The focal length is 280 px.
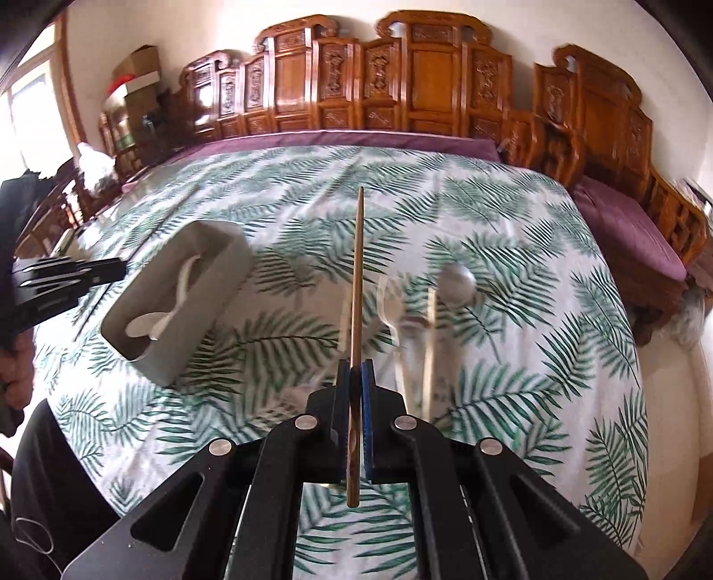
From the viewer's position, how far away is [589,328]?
23.5 centimetres

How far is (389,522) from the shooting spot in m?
0.149

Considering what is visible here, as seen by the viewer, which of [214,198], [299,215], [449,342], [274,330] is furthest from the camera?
[214,198]

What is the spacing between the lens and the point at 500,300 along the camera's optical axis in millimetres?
272

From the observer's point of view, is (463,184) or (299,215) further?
(463,184)

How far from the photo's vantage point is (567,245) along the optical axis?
0.330m

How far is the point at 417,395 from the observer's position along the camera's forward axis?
214 mm

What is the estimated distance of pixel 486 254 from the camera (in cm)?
31.9

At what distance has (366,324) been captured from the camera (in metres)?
0.266

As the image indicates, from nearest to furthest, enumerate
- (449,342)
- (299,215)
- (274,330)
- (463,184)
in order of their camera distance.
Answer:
(449,342) < (274,330) < (299,215) < (463,184)

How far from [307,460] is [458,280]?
0.824ft

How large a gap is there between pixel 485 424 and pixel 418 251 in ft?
0.708

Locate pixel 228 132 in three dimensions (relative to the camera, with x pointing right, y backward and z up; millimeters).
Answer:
(-775, -1328, 1039)

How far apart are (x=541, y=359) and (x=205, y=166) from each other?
89.7cm

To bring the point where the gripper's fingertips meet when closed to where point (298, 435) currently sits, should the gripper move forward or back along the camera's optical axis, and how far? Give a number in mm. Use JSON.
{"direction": "back", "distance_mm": 56}

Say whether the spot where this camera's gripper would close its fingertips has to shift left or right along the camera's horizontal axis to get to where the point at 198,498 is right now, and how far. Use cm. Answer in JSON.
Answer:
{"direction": "left", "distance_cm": 3.9}

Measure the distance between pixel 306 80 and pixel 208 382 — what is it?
143.5 centimetres

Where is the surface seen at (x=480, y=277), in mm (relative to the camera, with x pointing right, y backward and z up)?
(146, -296, 28)

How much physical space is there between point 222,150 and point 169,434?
143.5cm

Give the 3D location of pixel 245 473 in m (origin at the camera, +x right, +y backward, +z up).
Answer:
(-0.033, -0.067, -0.052)

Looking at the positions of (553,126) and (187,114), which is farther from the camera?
(187,114)

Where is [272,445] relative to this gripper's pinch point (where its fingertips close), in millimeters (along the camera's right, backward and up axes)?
(-25, 61, -5)

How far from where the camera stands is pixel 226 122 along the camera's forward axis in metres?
1.290

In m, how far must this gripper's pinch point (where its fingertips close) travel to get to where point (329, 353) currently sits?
0.121

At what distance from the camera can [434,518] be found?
44 millimetres

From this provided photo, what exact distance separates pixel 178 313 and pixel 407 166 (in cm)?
49.0

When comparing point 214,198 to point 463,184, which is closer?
point 463,184
